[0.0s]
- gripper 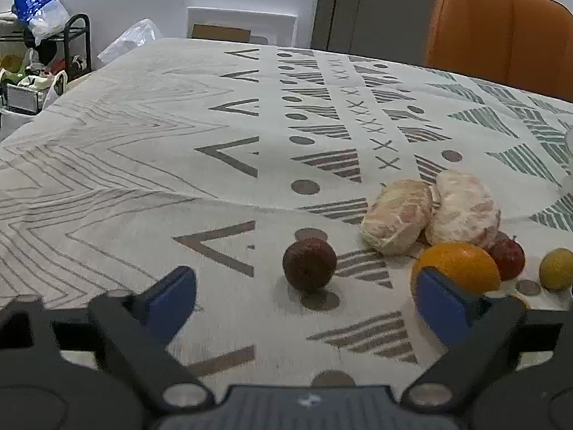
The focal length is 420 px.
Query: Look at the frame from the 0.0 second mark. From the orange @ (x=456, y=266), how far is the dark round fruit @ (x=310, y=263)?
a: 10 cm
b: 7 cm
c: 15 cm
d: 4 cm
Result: b: 7 cm
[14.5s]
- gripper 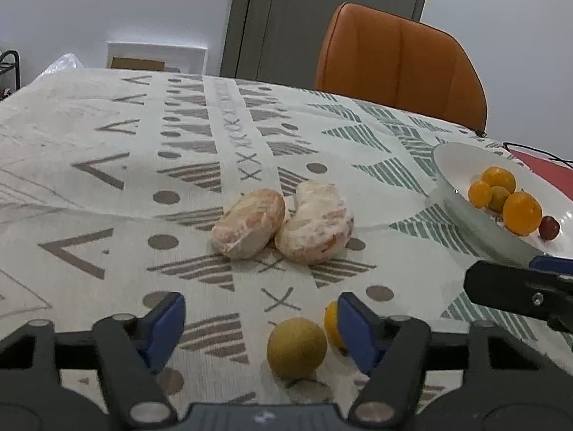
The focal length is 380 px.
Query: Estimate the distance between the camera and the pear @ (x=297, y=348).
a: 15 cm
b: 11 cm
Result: a: 15 cm
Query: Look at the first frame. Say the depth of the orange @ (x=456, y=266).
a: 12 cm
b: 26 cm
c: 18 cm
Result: c: 18 cm
